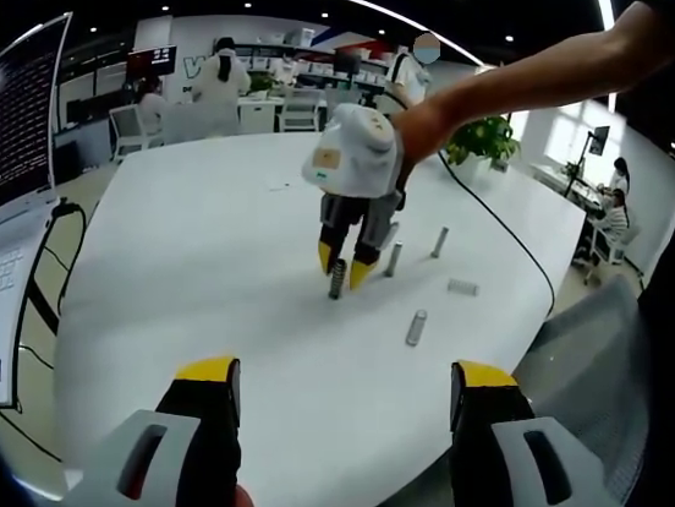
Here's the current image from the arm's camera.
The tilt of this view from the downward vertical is 53 deg.
